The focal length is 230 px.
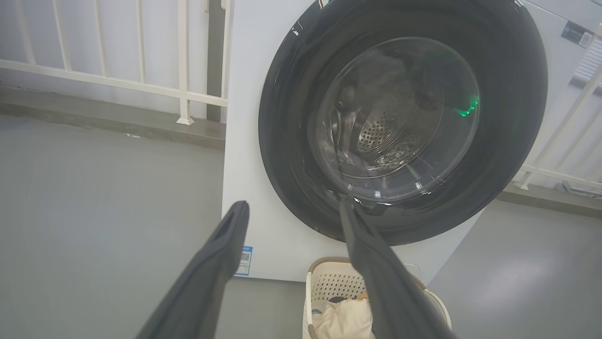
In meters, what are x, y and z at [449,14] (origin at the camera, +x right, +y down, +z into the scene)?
(0.207, -0.235, 0.310)

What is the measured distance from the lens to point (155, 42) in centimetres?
107.8

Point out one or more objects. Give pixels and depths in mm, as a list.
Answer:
- door (291, 141): 401 mm
- white railing (140, 86): 1165 mm

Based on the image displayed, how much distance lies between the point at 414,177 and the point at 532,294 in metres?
0.784

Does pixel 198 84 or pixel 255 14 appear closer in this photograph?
pixel 255 14

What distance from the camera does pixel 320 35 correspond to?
31.6cm

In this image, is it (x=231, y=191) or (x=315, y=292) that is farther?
(x=315, y=292)

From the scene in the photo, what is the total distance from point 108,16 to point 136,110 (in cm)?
45.0

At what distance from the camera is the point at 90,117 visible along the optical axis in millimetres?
1106

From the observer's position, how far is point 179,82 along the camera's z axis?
115.8 centimetres

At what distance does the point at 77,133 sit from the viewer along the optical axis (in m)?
1.091

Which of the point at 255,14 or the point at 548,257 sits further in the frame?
the point at 548,257

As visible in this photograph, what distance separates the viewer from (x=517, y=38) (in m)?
0.316

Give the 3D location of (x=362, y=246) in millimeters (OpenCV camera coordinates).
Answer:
(21, 21, 77)

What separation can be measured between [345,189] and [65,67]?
1.501m

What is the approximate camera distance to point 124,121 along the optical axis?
1.134 meters

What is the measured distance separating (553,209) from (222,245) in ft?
7.556

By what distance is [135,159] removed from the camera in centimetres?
100.1
